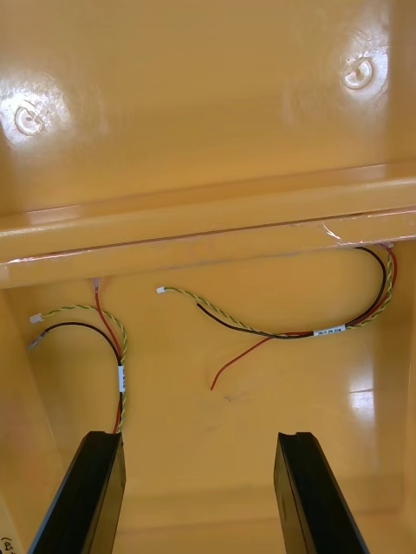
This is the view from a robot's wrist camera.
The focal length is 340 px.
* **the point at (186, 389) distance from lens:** 0.28 m
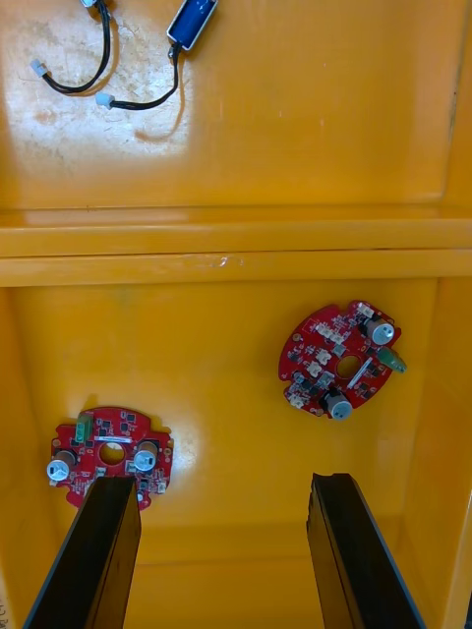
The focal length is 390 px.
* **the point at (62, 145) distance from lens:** 0.24 m
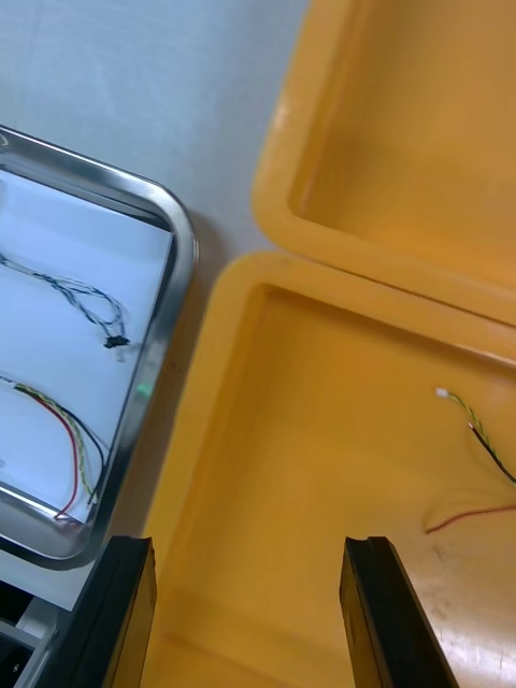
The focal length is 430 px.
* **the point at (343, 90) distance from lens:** 0.23 m
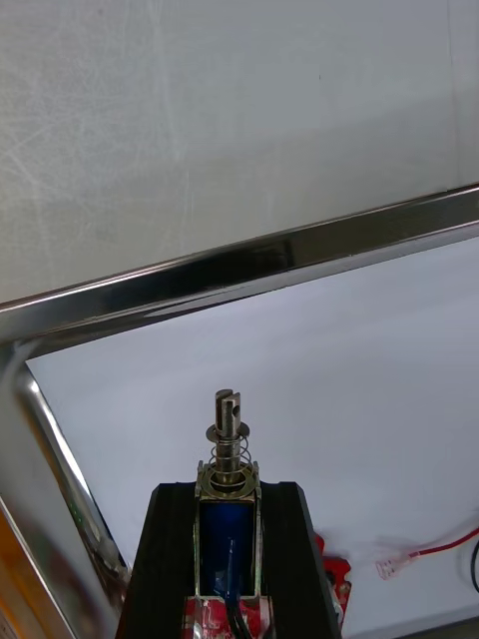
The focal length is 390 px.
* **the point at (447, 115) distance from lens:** 0.14 m
